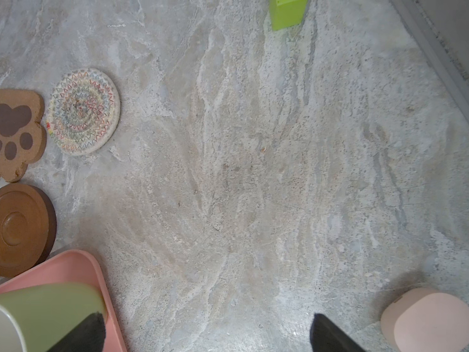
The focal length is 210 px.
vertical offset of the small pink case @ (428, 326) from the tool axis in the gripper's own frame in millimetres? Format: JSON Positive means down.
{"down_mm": 70}
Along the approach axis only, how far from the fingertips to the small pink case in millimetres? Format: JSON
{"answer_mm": 49}
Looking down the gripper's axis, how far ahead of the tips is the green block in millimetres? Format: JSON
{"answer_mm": 220}
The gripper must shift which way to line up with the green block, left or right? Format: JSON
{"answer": "right"}
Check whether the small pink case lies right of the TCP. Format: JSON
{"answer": true}
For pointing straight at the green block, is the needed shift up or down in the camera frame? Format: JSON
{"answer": "up"}
